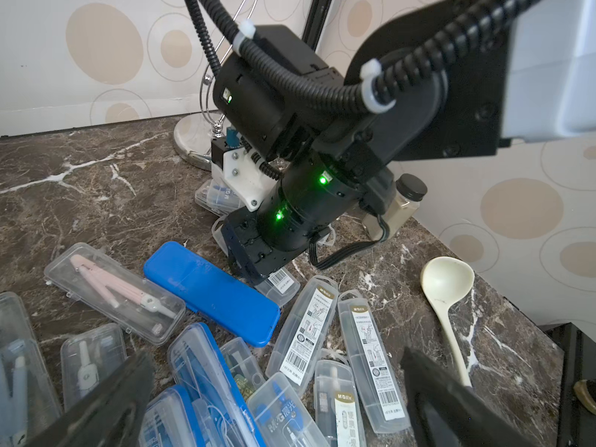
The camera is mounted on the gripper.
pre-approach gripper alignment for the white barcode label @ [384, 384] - right: 11.6 cm; down: 17.5 cm
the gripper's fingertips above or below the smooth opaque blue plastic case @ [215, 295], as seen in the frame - below
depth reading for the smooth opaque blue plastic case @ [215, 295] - 27.5 cm
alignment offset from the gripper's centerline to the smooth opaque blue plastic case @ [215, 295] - left: 6.6 cm; down: 10.3 cm
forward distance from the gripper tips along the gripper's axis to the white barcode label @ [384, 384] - 10.2 cm
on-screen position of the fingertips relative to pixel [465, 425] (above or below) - above
